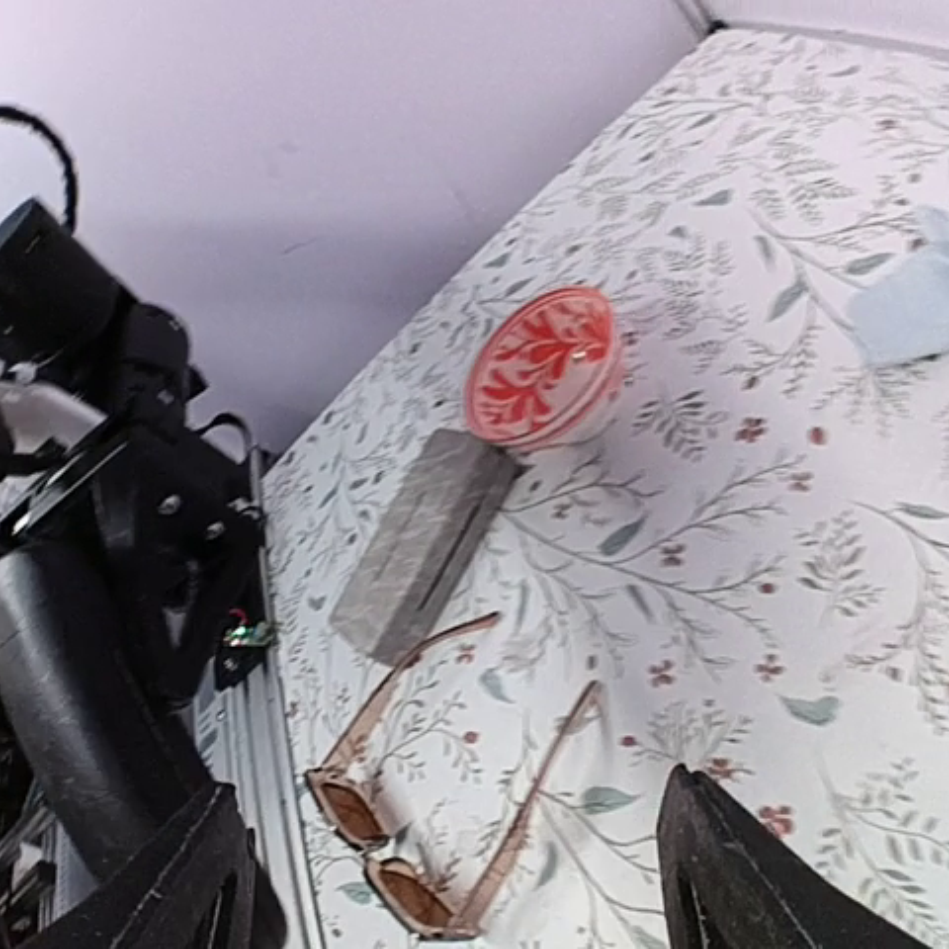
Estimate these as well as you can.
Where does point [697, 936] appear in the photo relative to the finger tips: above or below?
Below.
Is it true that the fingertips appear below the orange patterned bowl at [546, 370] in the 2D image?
Yes.
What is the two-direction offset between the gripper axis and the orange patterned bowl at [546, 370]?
Right by 6.8 cm, then down by 4.2 cm.
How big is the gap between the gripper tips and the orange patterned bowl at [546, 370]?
37.8 cm.
